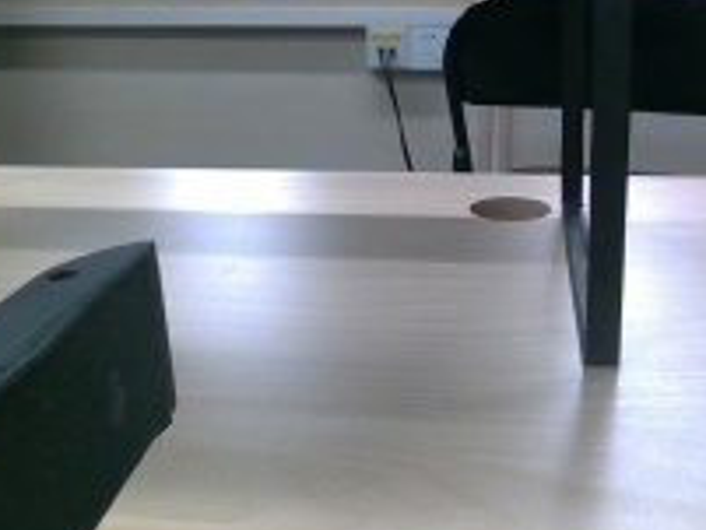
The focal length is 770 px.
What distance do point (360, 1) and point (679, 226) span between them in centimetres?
117.4

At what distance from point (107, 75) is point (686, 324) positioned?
147.1 cm

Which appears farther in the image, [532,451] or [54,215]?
[54,215]

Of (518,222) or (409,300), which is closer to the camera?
(409,300)

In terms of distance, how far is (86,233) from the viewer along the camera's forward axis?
0.388 meters

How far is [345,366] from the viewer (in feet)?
0.757

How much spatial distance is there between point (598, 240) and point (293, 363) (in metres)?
0.098

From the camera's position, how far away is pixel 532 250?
322 mm

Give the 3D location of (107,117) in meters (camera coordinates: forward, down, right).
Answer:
(1.566, -0.291, -0.473)

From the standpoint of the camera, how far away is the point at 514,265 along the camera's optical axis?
0.307 meters

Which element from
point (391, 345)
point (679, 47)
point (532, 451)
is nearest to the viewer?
point (532, 451)

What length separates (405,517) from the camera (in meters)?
0.163

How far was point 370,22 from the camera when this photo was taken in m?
1.418

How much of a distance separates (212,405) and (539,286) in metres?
0.128

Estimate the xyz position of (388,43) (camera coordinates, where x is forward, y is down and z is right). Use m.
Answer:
(1.427, -0.417, 0.068)

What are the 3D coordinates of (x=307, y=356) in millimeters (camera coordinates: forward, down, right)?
(238, 27, -13)

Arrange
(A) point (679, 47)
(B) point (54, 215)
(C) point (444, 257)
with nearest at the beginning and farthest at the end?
(C) point (444, 257) → (B) point (54, 215) → (A) point (679, 47)

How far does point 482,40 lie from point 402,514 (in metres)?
0.863

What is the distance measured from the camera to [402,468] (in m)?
0.179

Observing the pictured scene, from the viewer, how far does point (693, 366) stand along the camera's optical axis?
0.695 ft

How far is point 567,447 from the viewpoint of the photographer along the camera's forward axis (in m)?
0.180

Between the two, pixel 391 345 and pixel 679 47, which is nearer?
pixel 391 345

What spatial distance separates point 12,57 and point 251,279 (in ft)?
4.740
